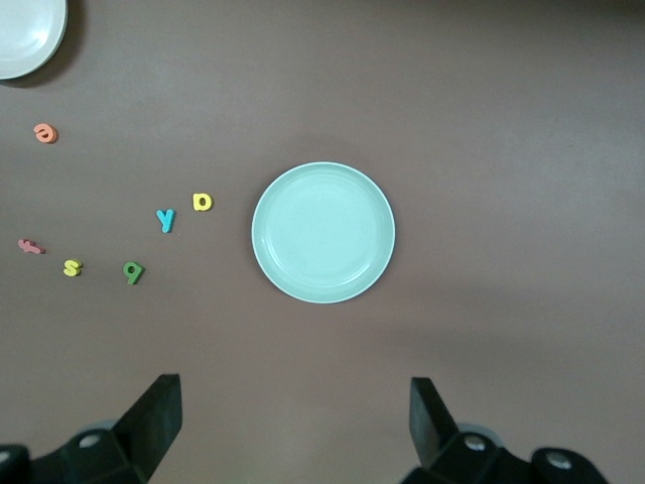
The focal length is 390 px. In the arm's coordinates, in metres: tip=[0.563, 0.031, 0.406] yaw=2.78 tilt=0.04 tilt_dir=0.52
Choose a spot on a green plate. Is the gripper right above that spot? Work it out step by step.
Green plate: at (323, 232)
Spot straight below the gripper: (322, 243)
Error right in the image ~ 0.001 m
Error up in the image ~ 0.017 m
Image right, in the arm's axes = (cos(yaw), sin(yaw)) = (cos(2.78), sin(2.78)) = (-0.935, 0.354)
Image up, in the arm's axes = (-sin(yaw), cos(yaw)) = (-0.354, -0.935)
Move = error right * image right + error up * image up = 0.001 * (-0.935, 0.354) + 0.017 * (-0.354, -0.935) = (-0.007, -0.016) m
Target = tip + move = (0.563, 0.031) + (-0.007, -0.016) = (0.556, 0.015) m
Distance to move = sqrt((-0.007)**2 + (-0.016)**2) = 0.017 m
Lined up (within 0.02 m)? 0.017 < 0.02, so yes
